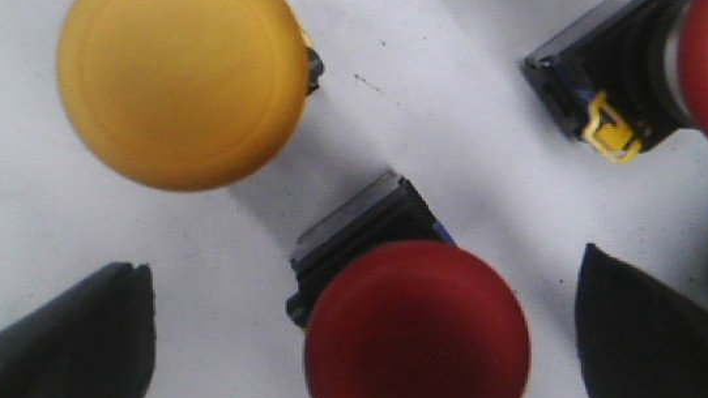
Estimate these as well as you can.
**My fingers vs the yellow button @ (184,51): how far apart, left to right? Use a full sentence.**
The left/right displacement of the yellow button @ (184,51) relative to the tool tip is 1.1 in left.

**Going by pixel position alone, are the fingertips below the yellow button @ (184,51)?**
Yes.

